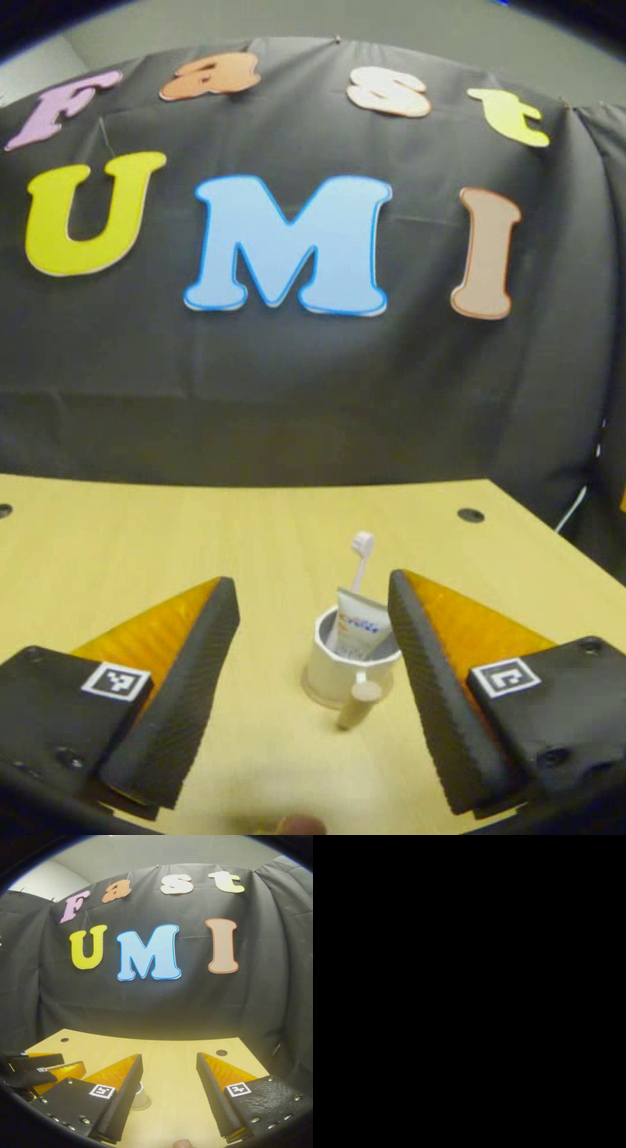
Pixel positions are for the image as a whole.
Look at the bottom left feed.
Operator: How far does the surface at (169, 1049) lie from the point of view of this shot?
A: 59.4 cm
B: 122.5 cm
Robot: A
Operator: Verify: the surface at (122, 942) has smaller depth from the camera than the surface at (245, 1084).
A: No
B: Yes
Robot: A
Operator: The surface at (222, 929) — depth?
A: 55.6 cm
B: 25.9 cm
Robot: A
